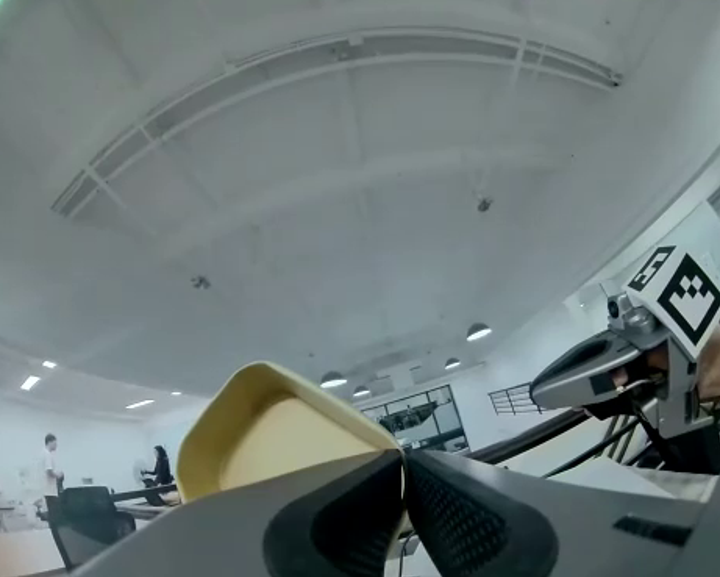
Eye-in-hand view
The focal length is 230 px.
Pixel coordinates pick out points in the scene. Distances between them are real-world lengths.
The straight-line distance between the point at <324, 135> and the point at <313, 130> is 0.12 m.
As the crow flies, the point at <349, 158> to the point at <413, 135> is 0.71 m.
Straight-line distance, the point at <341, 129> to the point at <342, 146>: 0.18 m.
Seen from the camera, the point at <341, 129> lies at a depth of 2.23 m.
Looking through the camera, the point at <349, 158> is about 2.47 m away.
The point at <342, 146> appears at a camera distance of 2.36 m.
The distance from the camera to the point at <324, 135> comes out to 2.25 m.
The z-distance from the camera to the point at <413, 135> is 2.32 m.
